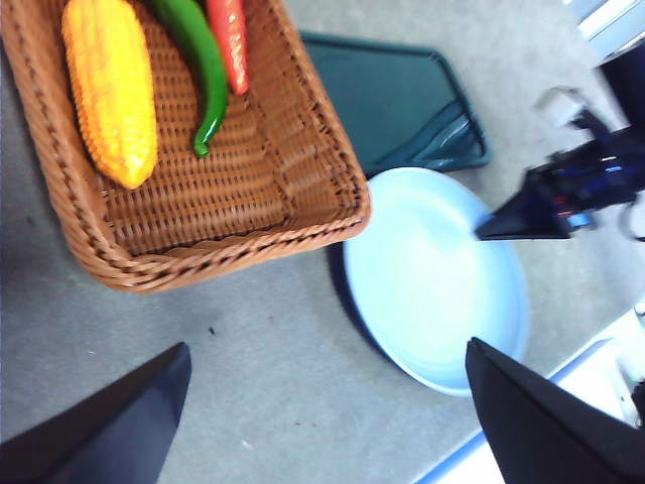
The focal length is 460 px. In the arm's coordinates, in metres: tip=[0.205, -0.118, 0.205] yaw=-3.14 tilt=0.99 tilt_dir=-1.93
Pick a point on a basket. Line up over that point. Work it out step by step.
Basket: pixel (217, 257)
Where the gripper would land: (179, 443)
Gap right in the image ≈ -0.010 m, ignoring height (the point only appears right of the landing spot because of the viewpoint)
Gap up in the image ≈ 0.084 m
Image right, in the arm's axes = (cos(yaw), sin(yaw)) = (cos(-3.14), sin(-3.14)) = (-1.000, -0.002)
Image up, in the arm's axes = (-sin(yaw), cos(yaw)) = (0.002, -1.000)
Move = gap right × image right + gap up × image up = -0.010 × (-1.000, -0.002) + 0.084 × (0.002, -1.000) = (0.010, -0.084) m
Target = tip + move = (0.205, -0.118) + (0.010, -0.084) = (0.215, -0.202) m
Length of the move = √(0.010² + (-0.084)²) = 0.085 m
Lined up to begin with (within 0.02 m)? 0.085 ≥ 0.02, so no
